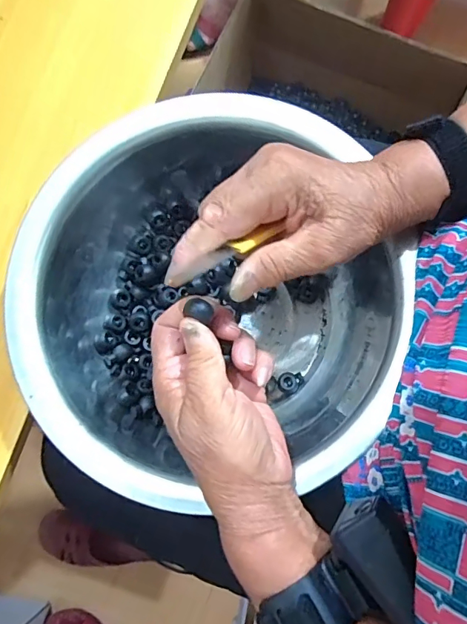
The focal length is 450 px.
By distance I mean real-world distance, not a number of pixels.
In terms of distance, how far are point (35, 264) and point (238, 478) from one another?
218mm

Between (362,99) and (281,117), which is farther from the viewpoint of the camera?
(362,99)

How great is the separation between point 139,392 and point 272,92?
25.69 inches

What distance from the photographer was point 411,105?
0.807m

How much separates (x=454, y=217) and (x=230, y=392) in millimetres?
184

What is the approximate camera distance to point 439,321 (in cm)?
22.9

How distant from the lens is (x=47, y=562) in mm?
799

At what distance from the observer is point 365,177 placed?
0.266 metres

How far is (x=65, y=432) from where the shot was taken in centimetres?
31.7

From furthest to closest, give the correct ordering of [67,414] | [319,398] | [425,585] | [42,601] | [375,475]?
1. [42,601]
2. [319,398]
3. [67,414]
4. [375,475]
5. [425,585]

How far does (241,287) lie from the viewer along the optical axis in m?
0.260

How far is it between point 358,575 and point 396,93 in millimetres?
809

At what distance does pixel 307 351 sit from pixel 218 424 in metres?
0.174

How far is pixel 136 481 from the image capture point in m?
0.305

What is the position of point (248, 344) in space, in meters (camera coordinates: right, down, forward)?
(0.011, 0.022, 0.288)

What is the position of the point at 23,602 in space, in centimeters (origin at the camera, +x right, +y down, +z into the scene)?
(-36.2, 50.8, 78.1)

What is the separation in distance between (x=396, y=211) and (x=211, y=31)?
849mm

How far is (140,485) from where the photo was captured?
0.304 meters

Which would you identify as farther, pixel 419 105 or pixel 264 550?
pixel 419 105

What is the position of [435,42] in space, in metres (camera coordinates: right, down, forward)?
(0.502, -0.656, 1.125)

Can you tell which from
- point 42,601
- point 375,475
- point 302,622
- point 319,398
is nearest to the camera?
point 302,622

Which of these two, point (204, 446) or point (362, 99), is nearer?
point (204, 446)

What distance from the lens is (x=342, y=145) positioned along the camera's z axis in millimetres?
332
